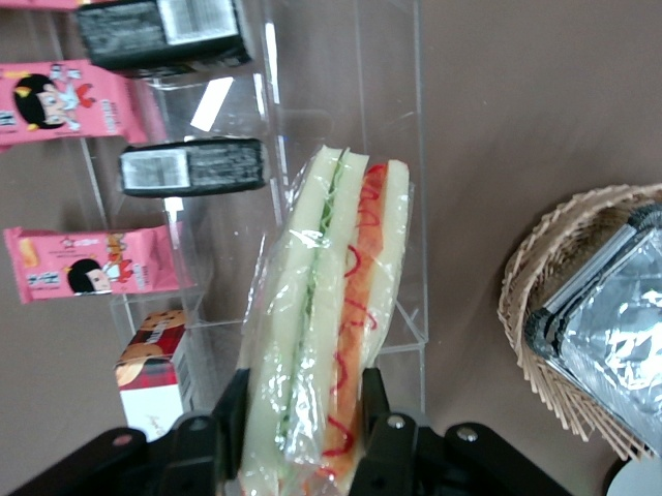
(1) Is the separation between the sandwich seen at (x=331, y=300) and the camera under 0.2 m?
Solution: yes
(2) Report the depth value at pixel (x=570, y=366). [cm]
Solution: around 36.2 cm
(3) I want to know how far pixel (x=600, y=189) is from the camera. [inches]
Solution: around 15.0 in
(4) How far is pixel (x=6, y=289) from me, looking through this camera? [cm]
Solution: around 36.1 cm
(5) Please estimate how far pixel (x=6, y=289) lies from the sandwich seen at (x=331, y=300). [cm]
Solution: around 36.9 cm
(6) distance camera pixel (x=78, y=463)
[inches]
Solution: around 3.6 in
